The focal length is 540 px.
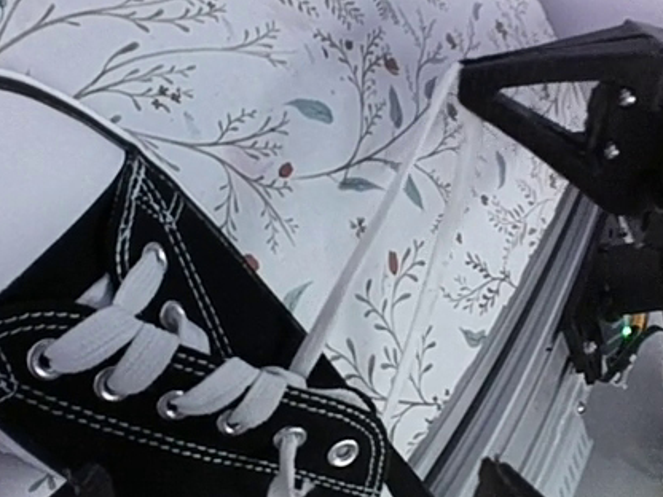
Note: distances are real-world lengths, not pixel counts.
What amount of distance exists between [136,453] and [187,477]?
1.6 cm

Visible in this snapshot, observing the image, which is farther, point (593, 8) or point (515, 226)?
point (593, 8)

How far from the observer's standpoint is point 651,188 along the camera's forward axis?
0.176m

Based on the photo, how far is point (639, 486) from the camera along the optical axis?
489mm

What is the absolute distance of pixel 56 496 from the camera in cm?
7.6

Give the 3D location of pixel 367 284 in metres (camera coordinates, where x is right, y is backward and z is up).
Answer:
(0.016, -0.236, -0.016)

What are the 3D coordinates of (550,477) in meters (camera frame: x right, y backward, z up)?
(0.152, -0.332, -0.157)

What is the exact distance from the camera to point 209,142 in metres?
0.190

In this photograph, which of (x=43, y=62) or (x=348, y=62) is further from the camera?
(x=348, y=62)

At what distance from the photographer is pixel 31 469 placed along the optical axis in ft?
0.421

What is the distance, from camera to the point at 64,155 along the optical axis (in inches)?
4.55

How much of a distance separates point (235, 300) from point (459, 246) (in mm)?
172

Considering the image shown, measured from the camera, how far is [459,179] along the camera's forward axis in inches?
12.04

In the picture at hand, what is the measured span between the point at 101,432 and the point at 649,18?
0.609 metres

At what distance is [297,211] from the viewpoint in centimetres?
21.4

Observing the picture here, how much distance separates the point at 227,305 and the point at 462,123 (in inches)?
8.77

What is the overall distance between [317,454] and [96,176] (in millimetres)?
96

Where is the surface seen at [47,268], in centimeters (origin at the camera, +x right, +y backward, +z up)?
(-6.3, -10.9, -0.5)

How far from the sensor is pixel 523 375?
0.325 meters

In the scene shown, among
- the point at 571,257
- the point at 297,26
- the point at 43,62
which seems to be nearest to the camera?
the point at 43,62

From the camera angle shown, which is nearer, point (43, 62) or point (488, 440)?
point (43, 62)

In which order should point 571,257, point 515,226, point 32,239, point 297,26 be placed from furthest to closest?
point 571,257, point 515,226, point 297,26, point 32,239

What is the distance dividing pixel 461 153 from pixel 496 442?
0.556 ft
